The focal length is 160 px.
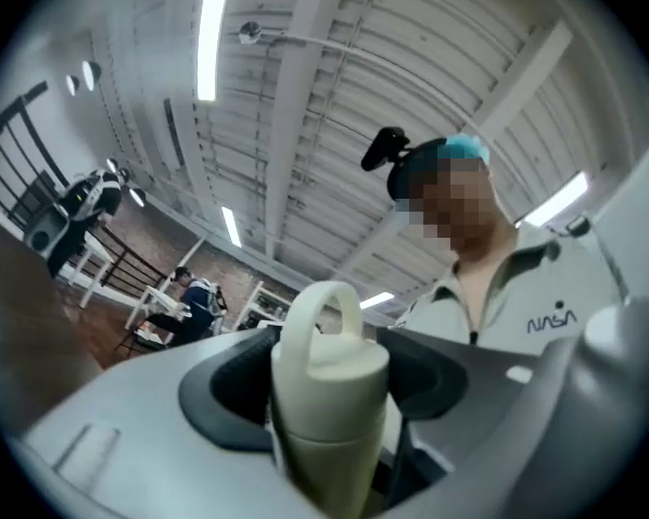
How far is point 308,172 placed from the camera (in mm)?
1839

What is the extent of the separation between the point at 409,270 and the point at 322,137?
8.192 feet

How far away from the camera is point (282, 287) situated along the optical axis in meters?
3.80

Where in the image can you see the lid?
(328, 359)

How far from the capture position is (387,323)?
12.542 feet

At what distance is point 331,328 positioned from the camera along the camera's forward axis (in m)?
3.70

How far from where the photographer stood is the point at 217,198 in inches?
113.47

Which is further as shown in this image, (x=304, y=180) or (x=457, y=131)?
(x=304, y=180)

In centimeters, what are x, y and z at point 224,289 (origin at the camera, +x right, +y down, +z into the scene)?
(-223.0, 68.9, 328.8)

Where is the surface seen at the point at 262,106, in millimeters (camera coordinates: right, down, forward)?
(-673, -1630, 1270)

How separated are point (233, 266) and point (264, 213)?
65.03 inches

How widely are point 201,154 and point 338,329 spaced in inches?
177.39

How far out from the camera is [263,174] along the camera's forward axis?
2.07 metres

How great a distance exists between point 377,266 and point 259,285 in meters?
2.28

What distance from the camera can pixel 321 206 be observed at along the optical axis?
7.376 ft

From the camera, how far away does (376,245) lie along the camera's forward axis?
6.900 feet

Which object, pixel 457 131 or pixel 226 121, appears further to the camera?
pixel 226 121

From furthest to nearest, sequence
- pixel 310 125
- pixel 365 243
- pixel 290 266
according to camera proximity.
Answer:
pixel 290 266 → pixel 365 243 → pixel 310 125
